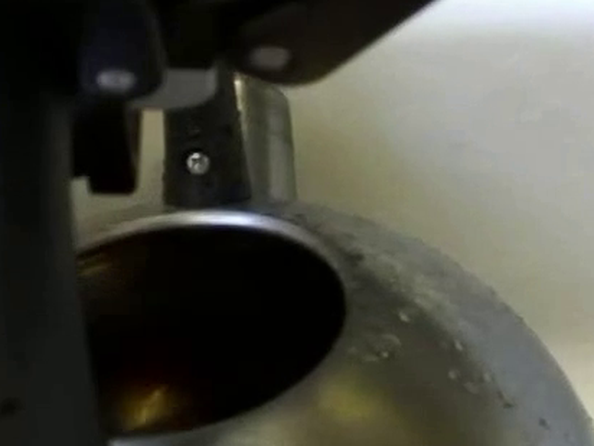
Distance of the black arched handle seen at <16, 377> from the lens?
It's roughly 116 mm from the lens.
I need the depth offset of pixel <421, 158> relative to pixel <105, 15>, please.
203 mm more distance.
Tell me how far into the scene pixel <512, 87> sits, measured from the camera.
Looks like 294 mm.
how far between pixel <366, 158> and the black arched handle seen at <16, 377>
Close to 207 mm.
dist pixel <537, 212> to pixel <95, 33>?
Estimated: 229 mm.
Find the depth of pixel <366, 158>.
I'd estimate 313 mm.
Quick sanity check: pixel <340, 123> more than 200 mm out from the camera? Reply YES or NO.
YES
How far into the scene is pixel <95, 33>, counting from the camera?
116 mm.
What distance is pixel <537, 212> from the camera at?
It's roughly 323 mm from the lens.
